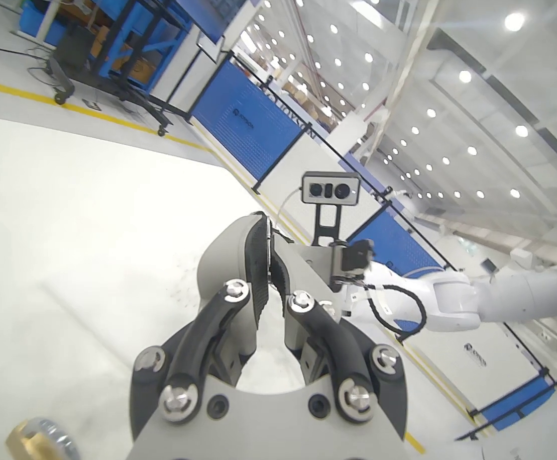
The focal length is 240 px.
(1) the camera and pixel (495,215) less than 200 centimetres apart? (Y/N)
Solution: N
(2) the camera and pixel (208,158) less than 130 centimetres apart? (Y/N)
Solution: N
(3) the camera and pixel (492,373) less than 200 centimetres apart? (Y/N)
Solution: N
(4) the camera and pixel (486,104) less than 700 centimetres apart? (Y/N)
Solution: Y
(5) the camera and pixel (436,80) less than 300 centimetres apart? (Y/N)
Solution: N
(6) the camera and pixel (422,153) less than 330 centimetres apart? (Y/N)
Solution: N
